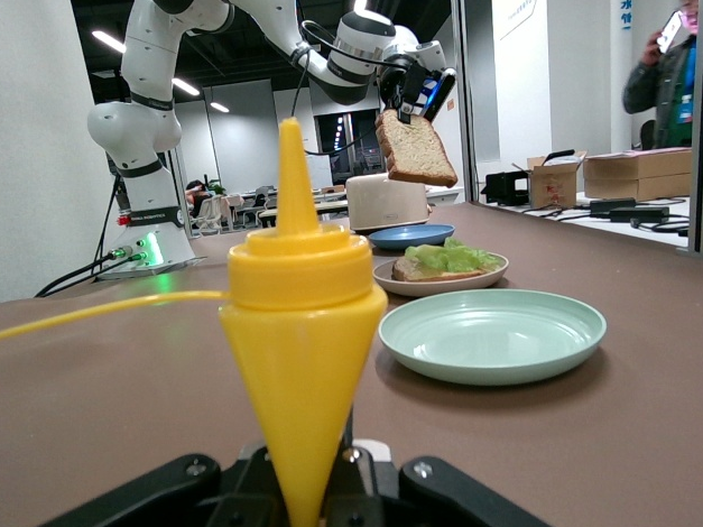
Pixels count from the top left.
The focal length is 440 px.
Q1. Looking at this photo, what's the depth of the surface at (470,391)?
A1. I'd estimate 32.9 cm.

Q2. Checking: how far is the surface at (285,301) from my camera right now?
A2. 9.5 cm.

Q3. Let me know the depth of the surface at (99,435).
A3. It's 33.0 cm away.

